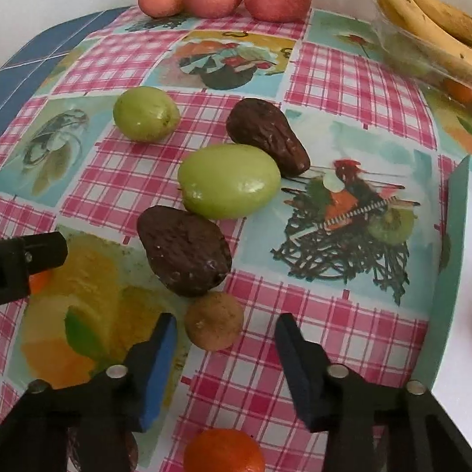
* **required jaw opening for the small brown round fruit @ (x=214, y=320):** 2.5 centimetres
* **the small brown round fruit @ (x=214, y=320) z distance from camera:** 11.0 centimetres
